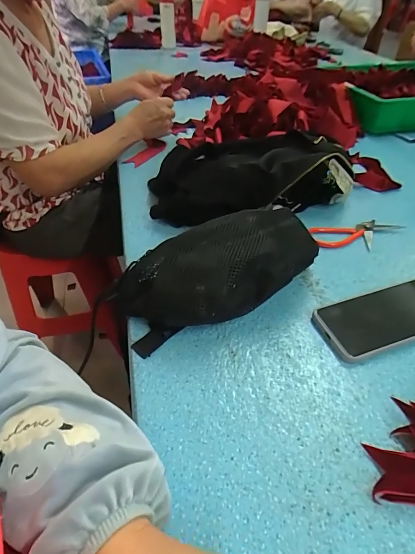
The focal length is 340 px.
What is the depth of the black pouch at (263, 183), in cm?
59.7
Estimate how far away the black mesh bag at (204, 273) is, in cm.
41.9
